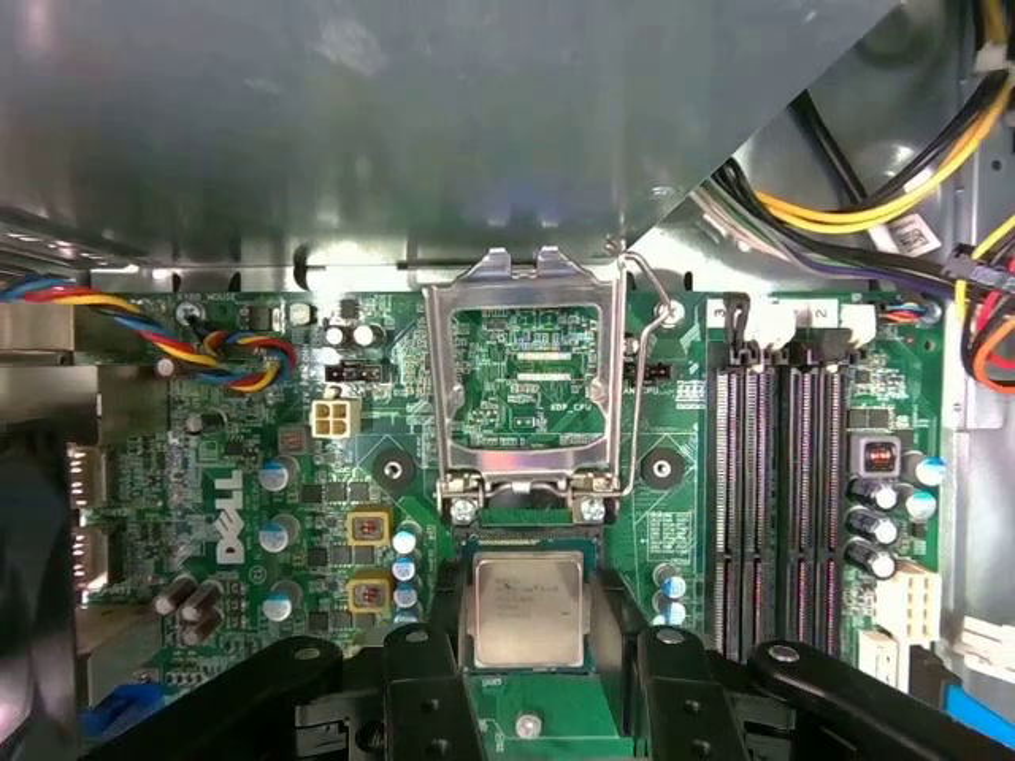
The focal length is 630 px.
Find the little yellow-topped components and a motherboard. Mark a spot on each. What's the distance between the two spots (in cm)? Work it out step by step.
Little yellow-topped components: pixel (370, 528), depth ≈ 17.2 cm
Motherboard: pixel (317, 522), depth ≈ 17.8 cm
Difference in the image plane ≈ 1.6 cm
Depth difference = 17.8 - 17.2 = 0.6 cm
Straight-line distance = √(difference in the image plane² + depth difference²) = √(1.6² + 0.6²) = 1.7 cm
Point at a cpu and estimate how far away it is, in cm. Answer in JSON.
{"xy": [527, 612], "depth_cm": 17.1}
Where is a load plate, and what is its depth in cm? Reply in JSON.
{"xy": [440, 381], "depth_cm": 16.2}
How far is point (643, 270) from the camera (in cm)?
16.4
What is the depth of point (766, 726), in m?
0.101
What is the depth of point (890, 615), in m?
0.172
